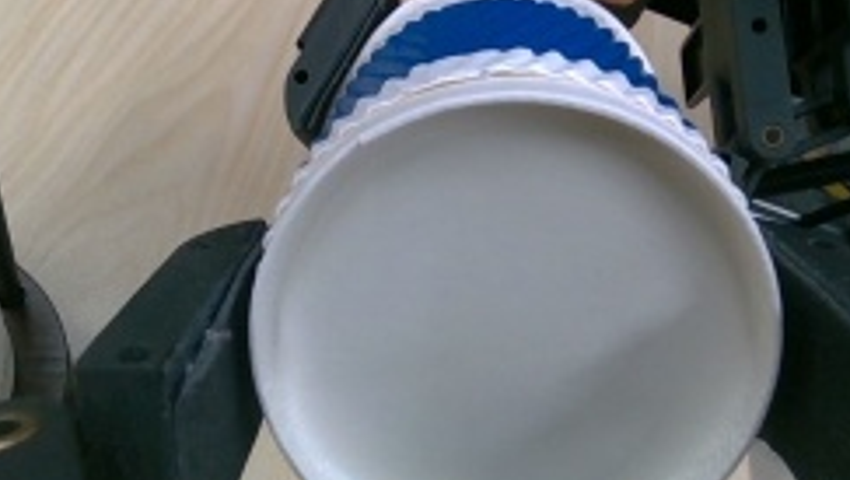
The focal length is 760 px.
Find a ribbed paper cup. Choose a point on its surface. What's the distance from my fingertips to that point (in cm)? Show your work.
Where the fingertips would meet: pixel (496, 274), depth ~ 11.4 cm
Ribbed paper cup: pixel (515, 313), depth ~ 8.5 cm
Ahead = object depth - fingertip depth = 8.5 - 11.4 = -2.9 cm
Right of the fingertips ~ 0.0 cm
Down from the fingertips ~ 0.2 cm
Straight-line distance = sqrt(ahead**2 + right**2 + down**2) = sqrt((-2.9)**2 + 0.0**2 + 0.2**2) = 2.9 cm
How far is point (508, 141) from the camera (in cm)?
7.9
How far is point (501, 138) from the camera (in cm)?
7.9
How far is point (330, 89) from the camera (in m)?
0.16
